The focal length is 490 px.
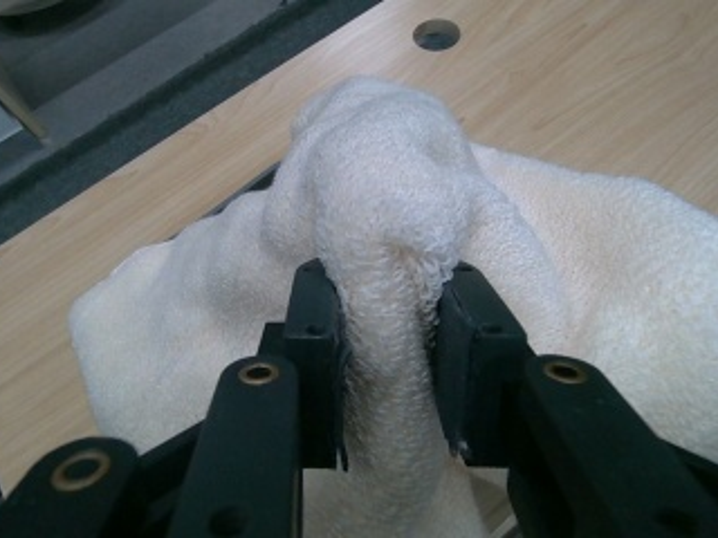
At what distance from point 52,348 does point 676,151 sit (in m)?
0.550

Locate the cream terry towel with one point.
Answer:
(387, 211)

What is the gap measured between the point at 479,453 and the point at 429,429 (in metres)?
0.022

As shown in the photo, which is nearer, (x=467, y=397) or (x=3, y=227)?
(x=467, y=397)

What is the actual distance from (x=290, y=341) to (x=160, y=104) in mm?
1472

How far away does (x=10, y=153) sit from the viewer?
49.85 inches

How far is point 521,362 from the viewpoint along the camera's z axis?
7.7cm

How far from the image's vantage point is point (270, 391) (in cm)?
6.7

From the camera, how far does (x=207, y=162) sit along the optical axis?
464 millimetres

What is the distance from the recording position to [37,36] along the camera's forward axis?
1.509 meters

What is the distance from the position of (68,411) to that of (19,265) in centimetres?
15.7

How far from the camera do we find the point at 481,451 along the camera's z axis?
81 mm

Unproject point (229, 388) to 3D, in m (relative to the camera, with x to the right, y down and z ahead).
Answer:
(-0.018, 0.017, 0.067)

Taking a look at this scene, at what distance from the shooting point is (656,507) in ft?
0.161

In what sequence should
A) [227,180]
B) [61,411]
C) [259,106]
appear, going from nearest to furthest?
[61,411], [227,180], [259,106]

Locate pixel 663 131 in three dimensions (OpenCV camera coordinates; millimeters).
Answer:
(263, -120, 434)

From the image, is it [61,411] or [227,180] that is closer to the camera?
[61,411]

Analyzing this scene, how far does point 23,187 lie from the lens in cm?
125.6
